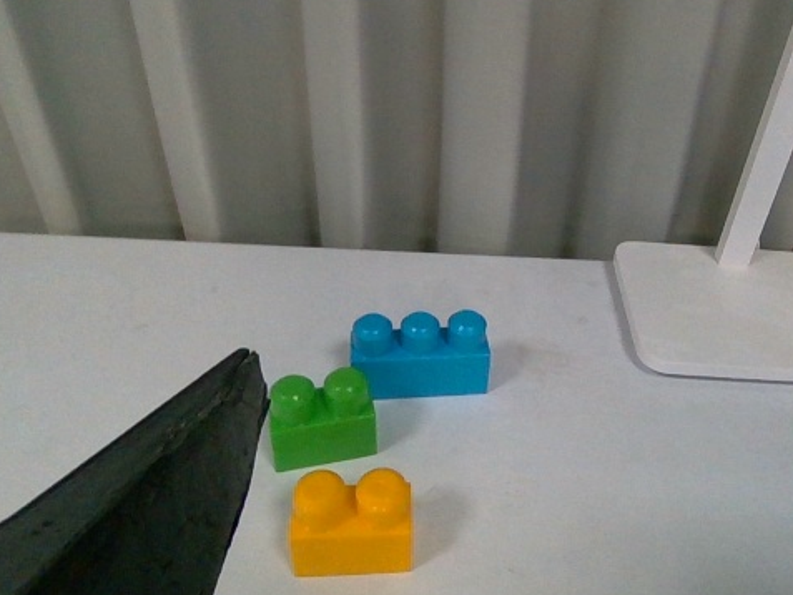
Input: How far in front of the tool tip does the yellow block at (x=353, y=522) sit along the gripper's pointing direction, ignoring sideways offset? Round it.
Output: 15 centimeters
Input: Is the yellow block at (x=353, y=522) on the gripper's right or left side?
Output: left
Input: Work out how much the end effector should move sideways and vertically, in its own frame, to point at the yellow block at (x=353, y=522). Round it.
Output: 7 centimeters left / 23 centimeters down
